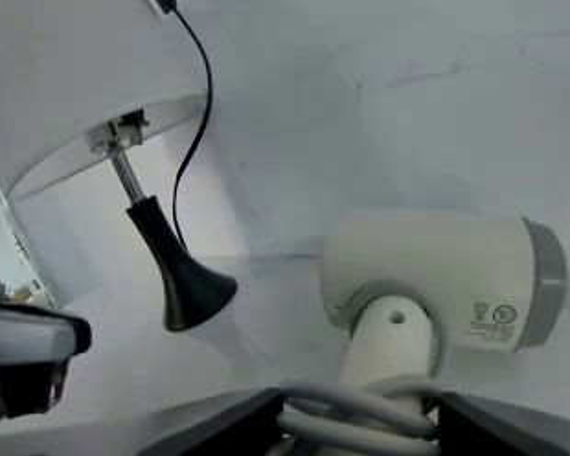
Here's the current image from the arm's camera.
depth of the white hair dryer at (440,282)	3.7 inches
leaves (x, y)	can't see any leaves
